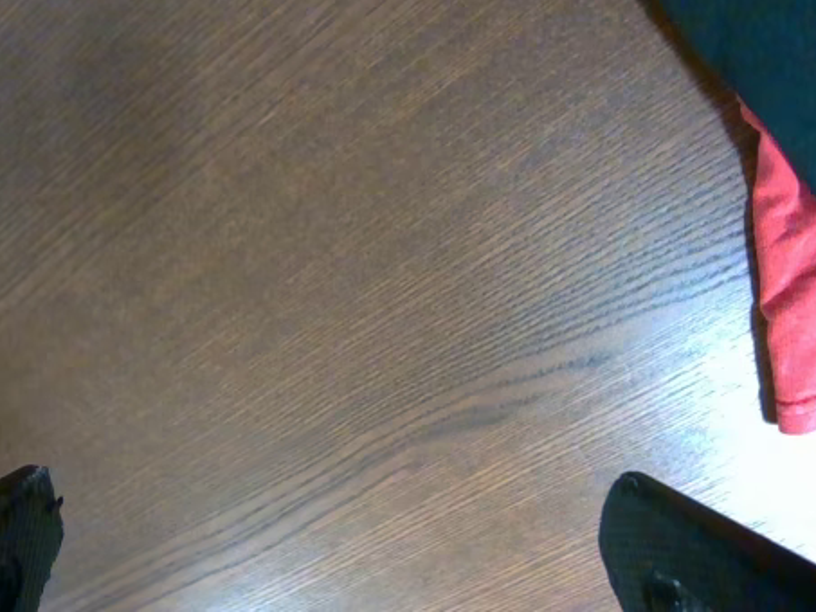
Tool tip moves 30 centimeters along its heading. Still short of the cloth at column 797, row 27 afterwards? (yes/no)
no
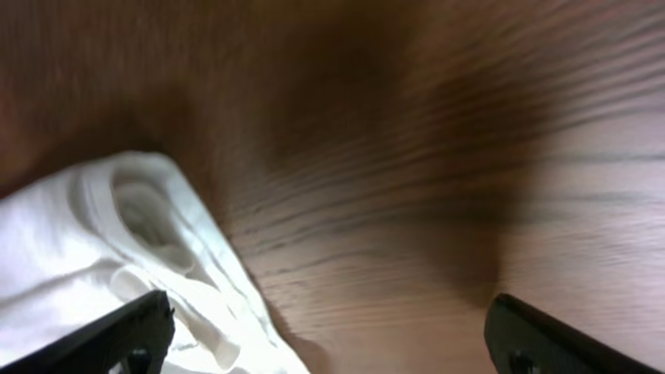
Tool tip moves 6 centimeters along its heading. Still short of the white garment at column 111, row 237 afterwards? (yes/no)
no
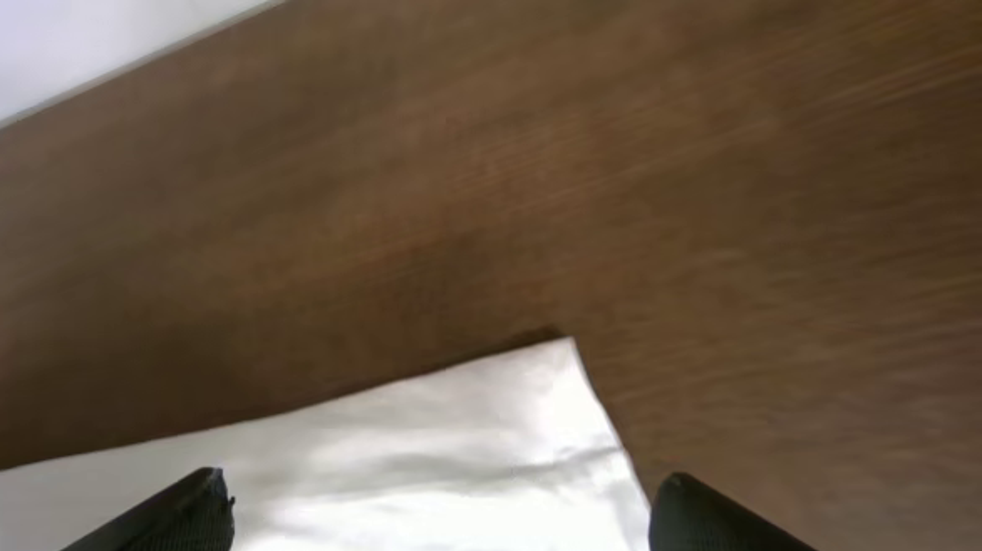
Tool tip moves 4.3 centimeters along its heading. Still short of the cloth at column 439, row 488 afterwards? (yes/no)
yes
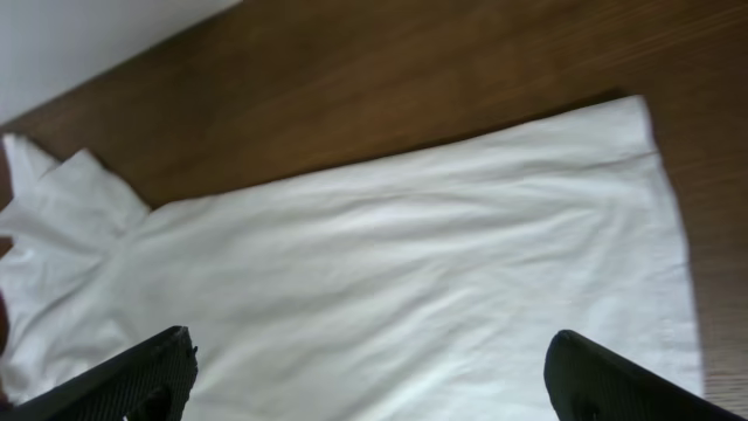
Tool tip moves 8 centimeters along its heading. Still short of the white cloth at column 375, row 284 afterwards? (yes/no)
yes
